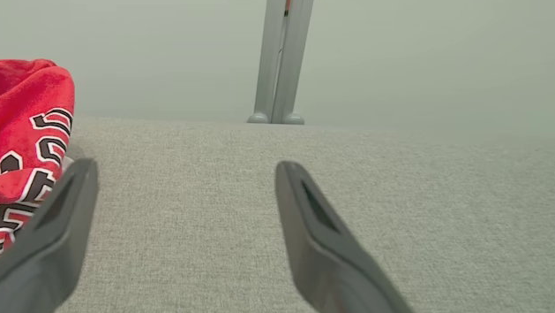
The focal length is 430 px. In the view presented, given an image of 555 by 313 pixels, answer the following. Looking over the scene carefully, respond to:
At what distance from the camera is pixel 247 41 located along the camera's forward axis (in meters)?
0.733

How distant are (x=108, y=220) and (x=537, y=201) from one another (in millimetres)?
340

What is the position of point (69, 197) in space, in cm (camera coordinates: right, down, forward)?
(-4.3, 0.9, 8.3)

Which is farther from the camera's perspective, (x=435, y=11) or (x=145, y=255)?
(x=435, y=11)

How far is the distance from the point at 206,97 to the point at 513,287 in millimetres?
568

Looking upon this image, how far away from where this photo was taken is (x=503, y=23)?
81.0 centimetres

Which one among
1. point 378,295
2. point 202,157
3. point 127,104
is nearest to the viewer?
point 378,295

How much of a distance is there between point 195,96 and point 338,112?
0.265m

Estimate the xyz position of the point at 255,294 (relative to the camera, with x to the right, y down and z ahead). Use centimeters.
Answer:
(-1.3, 8.1, 25.7)

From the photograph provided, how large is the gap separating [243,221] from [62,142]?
0.137m

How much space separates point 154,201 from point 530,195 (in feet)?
1.003

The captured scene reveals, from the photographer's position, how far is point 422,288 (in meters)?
0.285

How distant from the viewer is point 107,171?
1.121 feet

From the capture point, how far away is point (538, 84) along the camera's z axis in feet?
2.904

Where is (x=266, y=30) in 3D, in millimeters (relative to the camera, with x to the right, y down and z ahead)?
(-20, -211, 732)

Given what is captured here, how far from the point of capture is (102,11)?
65.2 cm

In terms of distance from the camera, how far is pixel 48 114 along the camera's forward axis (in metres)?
0.265

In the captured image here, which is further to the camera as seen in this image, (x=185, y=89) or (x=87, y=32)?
(x=185, y=89)

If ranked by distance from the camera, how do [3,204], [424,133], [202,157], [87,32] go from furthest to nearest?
[87,32]
[424,133]
[202,157]
[3,204]

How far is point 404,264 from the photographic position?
0.301 meters

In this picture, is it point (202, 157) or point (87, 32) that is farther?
point (87, 32)

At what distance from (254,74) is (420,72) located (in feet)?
0.949

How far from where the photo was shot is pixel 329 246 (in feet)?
0.265
